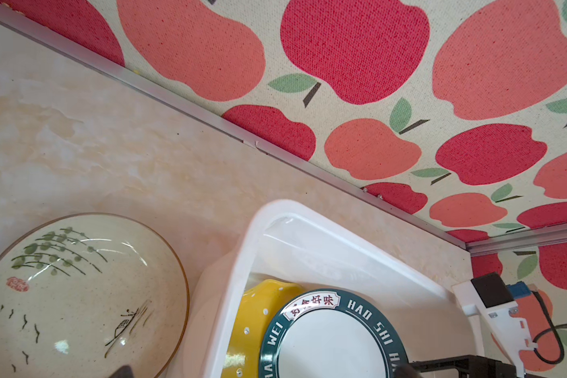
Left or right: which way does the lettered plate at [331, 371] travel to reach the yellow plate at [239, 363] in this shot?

left

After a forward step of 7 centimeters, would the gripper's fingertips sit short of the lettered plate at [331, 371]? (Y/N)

Y.

